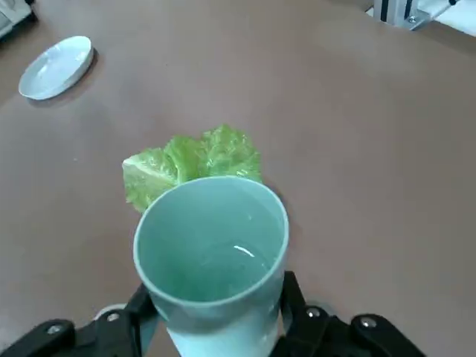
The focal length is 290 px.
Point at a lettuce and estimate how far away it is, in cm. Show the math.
Location: (190, 164)
Edges: (123, 182), (256, 149)
Size in the image = √((256 − 123)² + (182 − 149)²) = 137 px
Actual size ≈ 15.2 cm
Depth = focal length × actual size / size in the image = 290 × 15.2 / 137 = 32.2 cm
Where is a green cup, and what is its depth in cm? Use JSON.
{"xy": [212, 256], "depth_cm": 17.5}
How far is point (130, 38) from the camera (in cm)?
59.4
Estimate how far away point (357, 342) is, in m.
0.093
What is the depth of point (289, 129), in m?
0.358
